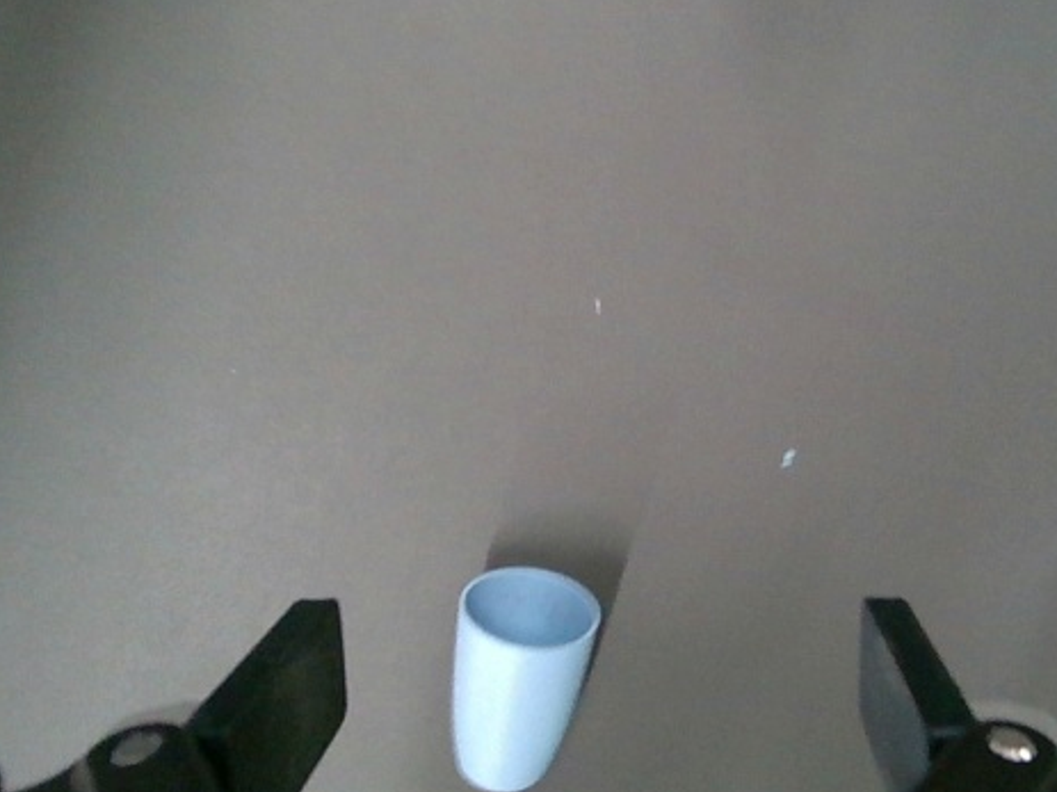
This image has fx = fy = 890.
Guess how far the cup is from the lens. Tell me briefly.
Seen from the camera, the cup lies at a depth of 51.4 centimetres.

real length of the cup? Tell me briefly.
Physically, the cup is about 12.6 centimetres in length.

